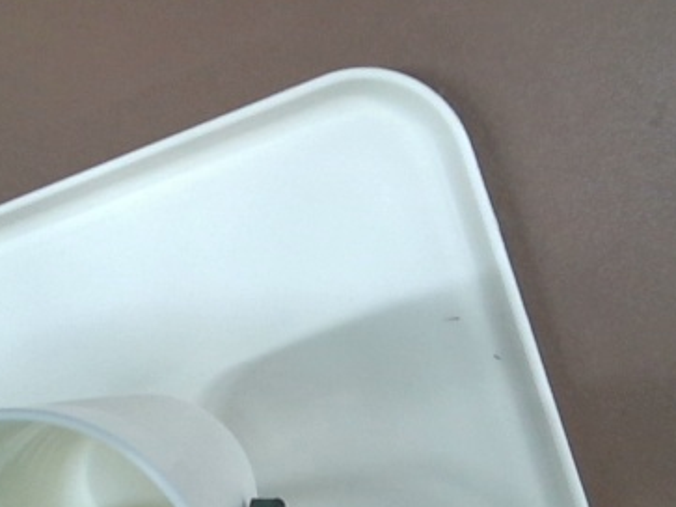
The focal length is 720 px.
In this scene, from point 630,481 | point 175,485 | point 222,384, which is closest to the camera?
point 175,485

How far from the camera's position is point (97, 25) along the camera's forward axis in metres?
0.244

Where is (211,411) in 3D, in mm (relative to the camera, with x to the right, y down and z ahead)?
(-42, 52, 236)

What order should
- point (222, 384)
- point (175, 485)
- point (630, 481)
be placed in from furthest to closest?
point (222, 384) > point (630, 481) > point (175, 485)

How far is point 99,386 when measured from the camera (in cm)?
24.4

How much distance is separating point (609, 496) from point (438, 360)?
0.063m

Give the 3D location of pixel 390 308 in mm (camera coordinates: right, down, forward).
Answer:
(16, 17, 224)

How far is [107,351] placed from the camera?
9.60 inches

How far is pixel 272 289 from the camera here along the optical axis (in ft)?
0.760

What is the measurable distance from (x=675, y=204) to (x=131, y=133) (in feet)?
0.560

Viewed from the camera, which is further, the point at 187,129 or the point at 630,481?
the point at 187,129

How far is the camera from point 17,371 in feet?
0.823

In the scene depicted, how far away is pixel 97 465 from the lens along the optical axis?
0.187m

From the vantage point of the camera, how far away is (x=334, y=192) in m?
0.227

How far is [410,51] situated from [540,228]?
6.6 cm

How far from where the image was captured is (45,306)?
248 mm

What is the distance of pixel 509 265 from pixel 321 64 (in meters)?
0.085

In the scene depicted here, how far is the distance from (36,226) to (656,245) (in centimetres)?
20.1

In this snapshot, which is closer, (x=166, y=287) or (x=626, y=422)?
(x=626, y=422)

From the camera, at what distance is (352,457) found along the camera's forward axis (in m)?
0.227

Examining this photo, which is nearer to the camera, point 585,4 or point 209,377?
point 585,4

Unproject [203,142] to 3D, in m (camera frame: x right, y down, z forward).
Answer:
(-0.044, -0.036, 0.233)

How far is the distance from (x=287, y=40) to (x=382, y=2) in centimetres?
3.2
